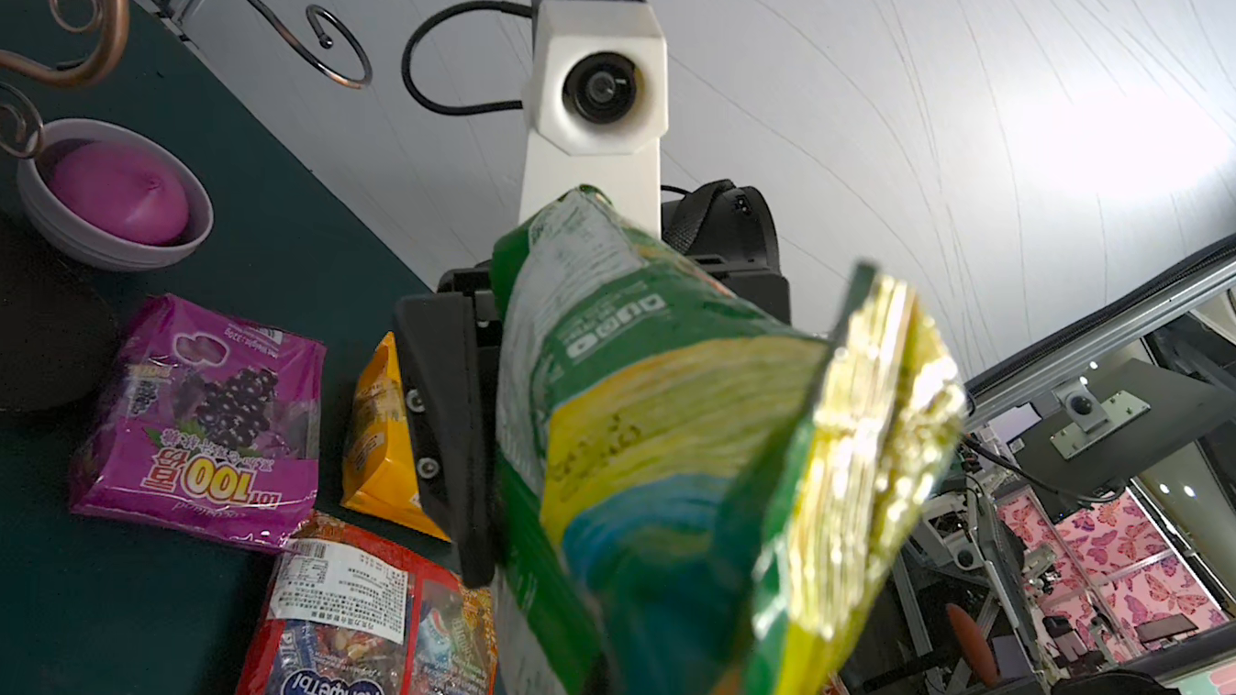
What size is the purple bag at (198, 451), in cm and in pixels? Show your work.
Real span: about 15.1 cm
Endpoints: (183, 530), (225, 317)
Span in the image = sqrt((225 - 183)^2 + (530 - 317)^2) = 217 px
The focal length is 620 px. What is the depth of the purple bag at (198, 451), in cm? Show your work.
Distance = focal length * real span / span in the image = 620 * 15.1 / 217 = 43.1 cm
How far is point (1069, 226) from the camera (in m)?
0.78
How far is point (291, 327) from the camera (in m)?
0.60
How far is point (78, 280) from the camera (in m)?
0.45
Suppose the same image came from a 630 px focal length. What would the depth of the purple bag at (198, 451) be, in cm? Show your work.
Distance = focal length * real span / span in the image = 630 * 15.1 / 217 = 43.8 cm
